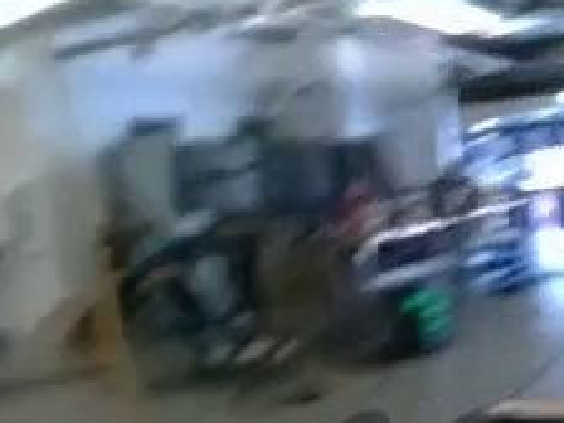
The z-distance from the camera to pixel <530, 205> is 5.07 meters.
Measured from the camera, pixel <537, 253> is 5.07 meters away.
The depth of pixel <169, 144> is 5.04 meters.
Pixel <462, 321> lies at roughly 5.12 meters from the camera.
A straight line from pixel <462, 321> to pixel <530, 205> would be 0.87 meters long.
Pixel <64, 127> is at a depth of 4.95 meters.
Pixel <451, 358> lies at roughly 4.78 meters from the camera.
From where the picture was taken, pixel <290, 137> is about 5.12 meters away.
